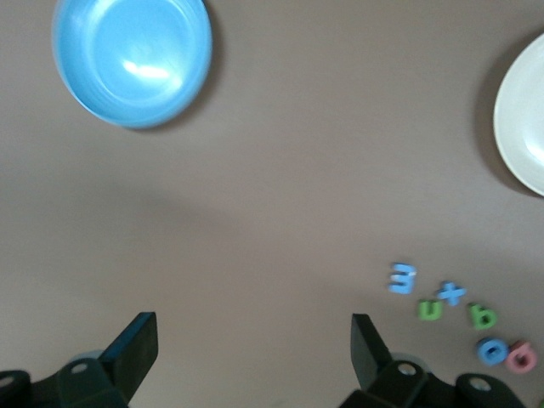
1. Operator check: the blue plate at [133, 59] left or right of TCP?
Left
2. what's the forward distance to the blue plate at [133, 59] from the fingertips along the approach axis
Roughly 0.271 metres
